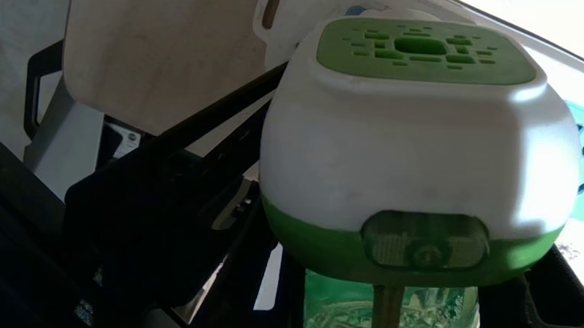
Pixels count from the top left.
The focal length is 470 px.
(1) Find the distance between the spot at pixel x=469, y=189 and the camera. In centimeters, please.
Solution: ~7.0 cm
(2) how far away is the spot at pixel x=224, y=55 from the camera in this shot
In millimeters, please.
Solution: ~173 mm
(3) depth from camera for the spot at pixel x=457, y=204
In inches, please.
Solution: ~2.8 in
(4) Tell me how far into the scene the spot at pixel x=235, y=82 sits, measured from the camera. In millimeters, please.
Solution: ~177 mm
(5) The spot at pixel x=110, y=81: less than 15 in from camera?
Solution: yes
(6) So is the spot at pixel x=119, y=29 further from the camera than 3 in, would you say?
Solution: yes
